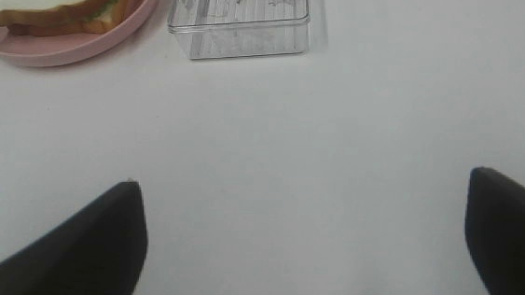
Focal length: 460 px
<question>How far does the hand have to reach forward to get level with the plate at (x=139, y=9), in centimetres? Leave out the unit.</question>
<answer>37.8</answer>
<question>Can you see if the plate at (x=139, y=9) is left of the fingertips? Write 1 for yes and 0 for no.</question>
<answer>1</answer>
